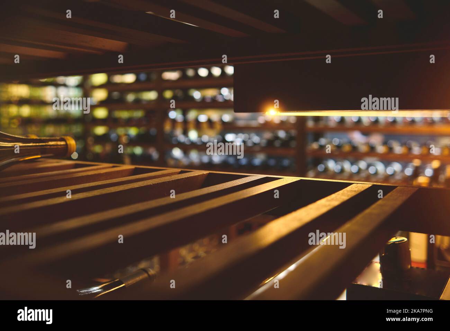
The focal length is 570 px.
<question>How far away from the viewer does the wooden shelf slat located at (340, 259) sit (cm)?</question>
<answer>The range from the camera to the wooden shelf slat located at (340, 259) is 48 centimeters.</answer>
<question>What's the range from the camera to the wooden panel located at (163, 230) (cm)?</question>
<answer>The wooden panel located at (163, 230) is at a depth of 52 centimeters.</answer>
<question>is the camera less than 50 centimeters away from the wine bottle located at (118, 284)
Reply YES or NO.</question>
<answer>NO.</answer>
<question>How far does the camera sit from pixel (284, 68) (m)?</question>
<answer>From where the picture was taken, pixel (284, 68) is about 0.72 meters away.</answer>
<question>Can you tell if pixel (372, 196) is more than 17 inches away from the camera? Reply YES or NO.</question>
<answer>YES.</answer>
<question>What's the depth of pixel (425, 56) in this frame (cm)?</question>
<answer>Pixel (425, 56) sits 64 centimeters from the camera.</answer>
